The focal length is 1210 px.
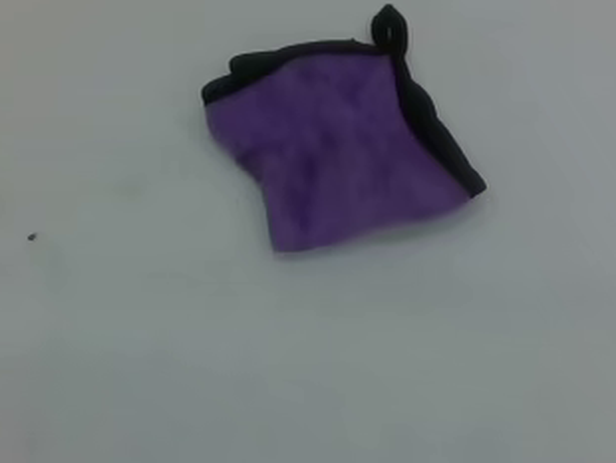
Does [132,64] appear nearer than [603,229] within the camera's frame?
No

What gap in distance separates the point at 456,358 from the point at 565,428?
5.6 cm

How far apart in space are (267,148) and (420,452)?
17.3 centimetres

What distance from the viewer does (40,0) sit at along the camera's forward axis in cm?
67.9

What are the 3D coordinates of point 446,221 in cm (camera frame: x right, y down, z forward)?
(6.6, -0.5, 58.1)

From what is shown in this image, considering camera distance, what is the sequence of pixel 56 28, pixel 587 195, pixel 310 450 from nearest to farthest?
pixel 310 450 < pixel 587 195 < pixel 56 28

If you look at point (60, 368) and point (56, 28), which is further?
point (56, 28)

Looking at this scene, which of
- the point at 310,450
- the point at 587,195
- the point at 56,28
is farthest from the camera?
the point at 56,28

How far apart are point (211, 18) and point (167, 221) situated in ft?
0.445

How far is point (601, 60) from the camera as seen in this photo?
2.083ft

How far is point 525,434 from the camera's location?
0.514 metres

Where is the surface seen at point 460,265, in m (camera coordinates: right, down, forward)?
(0.071, 0.016, 0.566)

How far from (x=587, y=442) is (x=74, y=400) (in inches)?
8.78

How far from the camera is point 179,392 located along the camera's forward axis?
0.533 meters

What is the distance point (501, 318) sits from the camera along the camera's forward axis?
54.8 cm

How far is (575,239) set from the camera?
22.51 inches

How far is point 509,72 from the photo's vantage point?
2.077 ft

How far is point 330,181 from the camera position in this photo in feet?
1.913

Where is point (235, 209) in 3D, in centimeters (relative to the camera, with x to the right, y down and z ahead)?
(-3.5, -1.1, 59.0)

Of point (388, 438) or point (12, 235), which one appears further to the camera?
point (12, 235)

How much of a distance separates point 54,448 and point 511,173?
9.99 inches

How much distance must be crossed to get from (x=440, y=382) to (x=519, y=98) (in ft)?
0.554

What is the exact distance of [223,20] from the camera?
664 mm
